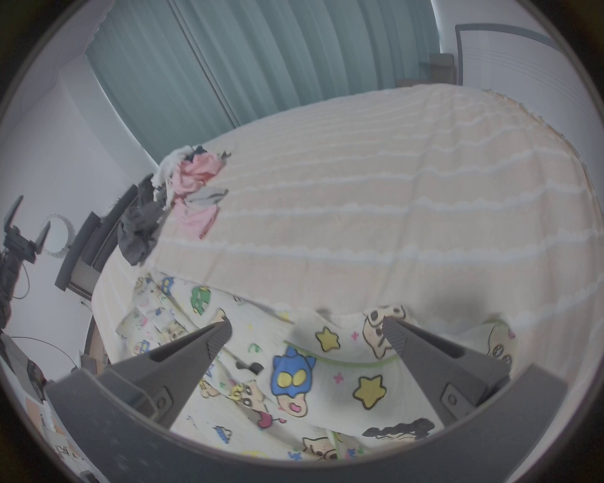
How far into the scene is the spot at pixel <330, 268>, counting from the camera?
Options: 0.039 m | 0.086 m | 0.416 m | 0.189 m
0.189 m
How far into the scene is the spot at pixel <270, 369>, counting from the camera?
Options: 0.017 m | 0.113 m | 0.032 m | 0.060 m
0.113 m
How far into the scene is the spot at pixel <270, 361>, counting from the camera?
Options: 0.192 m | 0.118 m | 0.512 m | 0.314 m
0.118 m
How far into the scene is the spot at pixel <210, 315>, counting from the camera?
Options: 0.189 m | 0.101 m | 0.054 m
0.189 m
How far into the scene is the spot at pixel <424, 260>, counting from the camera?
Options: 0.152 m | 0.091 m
0.152 m
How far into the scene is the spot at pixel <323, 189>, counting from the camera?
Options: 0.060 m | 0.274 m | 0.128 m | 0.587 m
0.274 m
